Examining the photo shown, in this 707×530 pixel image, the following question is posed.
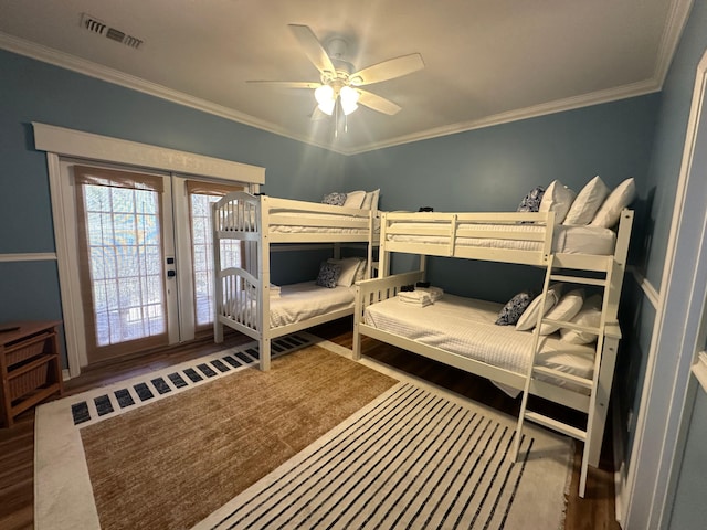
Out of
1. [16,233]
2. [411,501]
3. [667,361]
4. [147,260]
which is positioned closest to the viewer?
[667,361]

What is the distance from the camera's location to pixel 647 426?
3.96 ft

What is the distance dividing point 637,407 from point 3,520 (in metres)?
3.18

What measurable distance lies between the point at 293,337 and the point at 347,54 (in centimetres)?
293

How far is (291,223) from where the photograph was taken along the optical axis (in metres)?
2.73

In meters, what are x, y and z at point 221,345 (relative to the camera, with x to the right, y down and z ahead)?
(-1.51, 0.92, 3.23)

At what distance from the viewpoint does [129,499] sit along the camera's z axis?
1.42m

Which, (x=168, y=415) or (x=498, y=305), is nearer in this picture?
(x=168, y=415)

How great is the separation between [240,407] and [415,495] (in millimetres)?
1360

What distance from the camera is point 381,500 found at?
1.45 meters

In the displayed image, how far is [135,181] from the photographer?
2.75 m

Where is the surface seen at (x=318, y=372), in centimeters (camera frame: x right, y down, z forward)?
(-33, 102, 266)

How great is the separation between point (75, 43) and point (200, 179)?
1.33 meters

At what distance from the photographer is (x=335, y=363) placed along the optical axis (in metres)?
2.84

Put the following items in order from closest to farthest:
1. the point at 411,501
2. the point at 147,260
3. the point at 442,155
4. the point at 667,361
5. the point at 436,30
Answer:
the point at 667,361 < the point at 411,501 < the point at 436,30 < the point at 147,260 < the point at 442,155

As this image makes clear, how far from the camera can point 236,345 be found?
324cm

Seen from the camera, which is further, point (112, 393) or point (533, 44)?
point (112, 393)

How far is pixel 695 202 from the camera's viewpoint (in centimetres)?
107

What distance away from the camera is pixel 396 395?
2.35m

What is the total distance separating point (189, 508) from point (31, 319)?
2180 millimetres

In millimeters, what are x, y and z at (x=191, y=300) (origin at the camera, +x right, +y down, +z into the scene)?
(-1886, 418, 3283)

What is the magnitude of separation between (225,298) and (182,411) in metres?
1.34

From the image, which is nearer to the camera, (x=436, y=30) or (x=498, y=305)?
(x=436, y=30)
